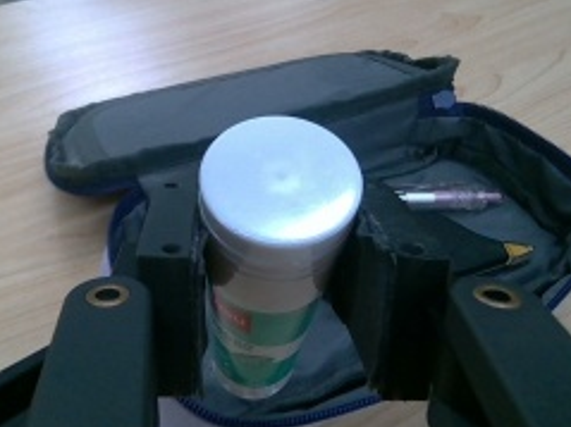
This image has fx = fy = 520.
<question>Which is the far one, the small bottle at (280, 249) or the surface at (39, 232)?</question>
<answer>the surface at (39, 232)</answer>
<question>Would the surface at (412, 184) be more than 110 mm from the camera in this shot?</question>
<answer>yep</answer>
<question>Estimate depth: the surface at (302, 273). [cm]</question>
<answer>9.4 cm</answer>
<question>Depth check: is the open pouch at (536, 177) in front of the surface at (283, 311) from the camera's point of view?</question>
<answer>nope</answer>
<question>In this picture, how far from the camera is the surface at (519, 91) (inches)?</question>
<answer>14.3 in</answer>
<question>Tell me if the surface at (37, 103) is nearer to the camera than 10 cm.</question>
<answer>nope</answer>
